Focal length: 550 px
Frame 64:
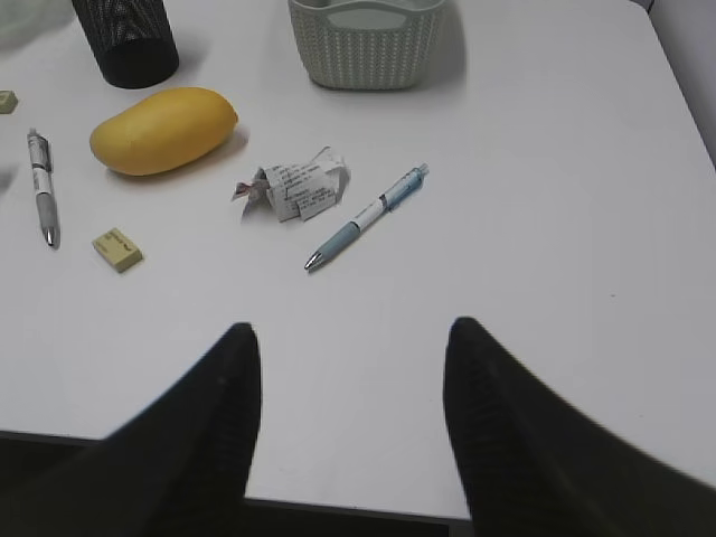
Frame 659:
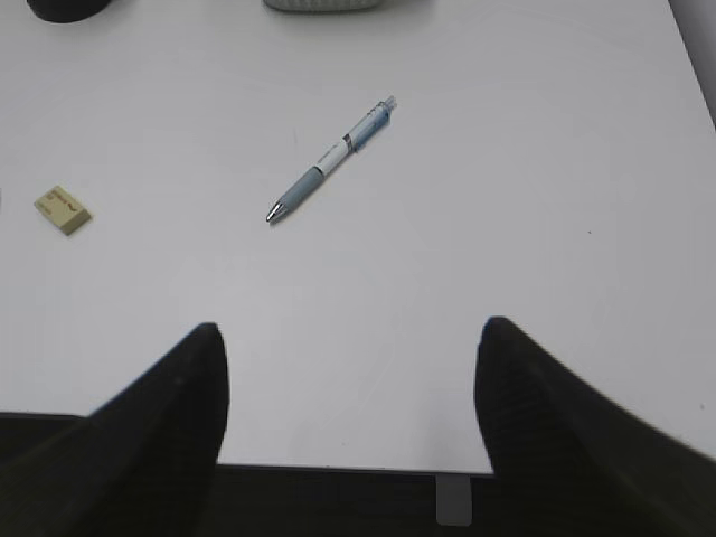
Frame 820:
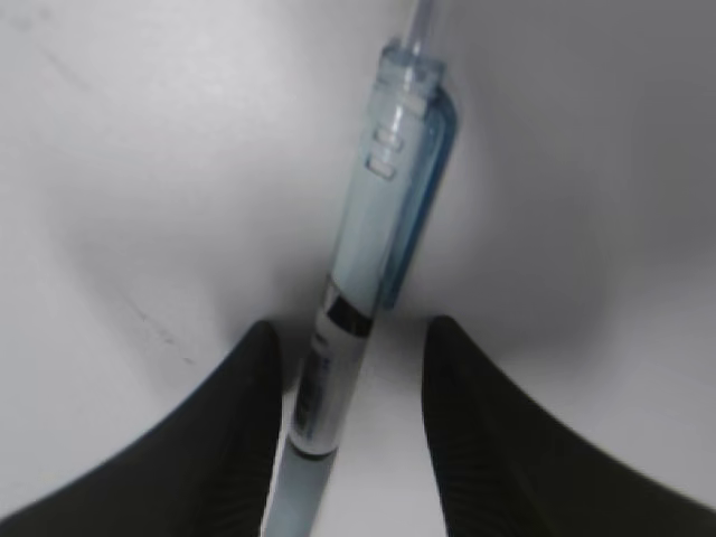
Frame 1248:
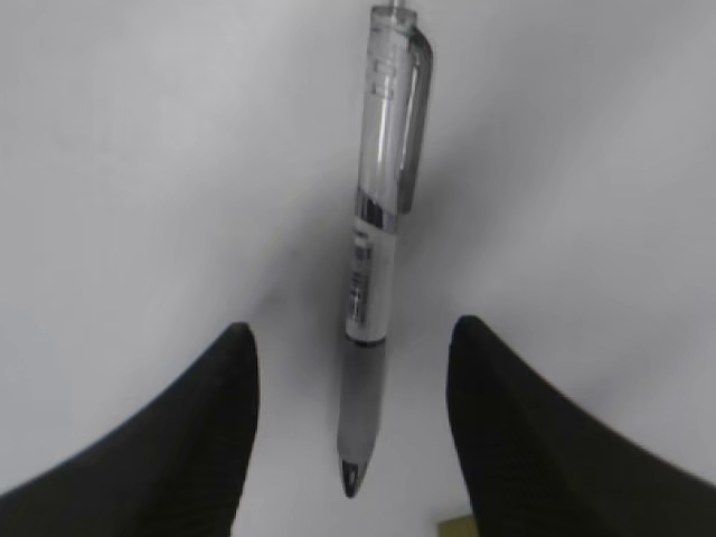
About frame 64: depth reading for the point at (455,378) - 4.3 inches
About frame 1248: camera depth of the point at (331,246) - 5.8 inches
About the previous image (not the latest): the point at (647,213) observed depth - 4.1 inches
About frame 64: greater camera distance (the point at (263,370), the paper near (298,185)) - the paper near (298,185)
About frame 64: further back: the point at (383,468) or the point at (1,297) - the point at (1,297)
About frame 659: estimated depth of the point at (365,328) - 13.5 inches
